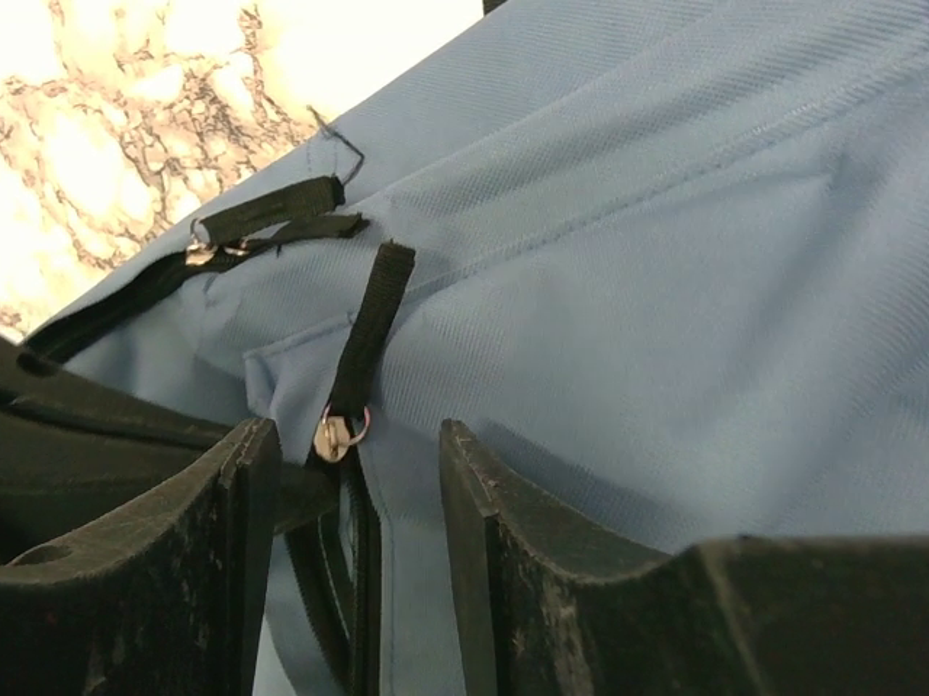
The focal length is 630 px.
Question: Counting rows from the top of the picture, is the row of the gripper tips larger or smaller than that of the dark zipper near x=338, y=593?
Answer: smaller

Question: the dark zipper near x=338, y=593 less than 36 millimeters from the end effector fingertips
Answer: no

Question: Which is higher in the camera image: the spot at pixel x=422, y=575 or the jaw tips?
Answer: the jaw tips

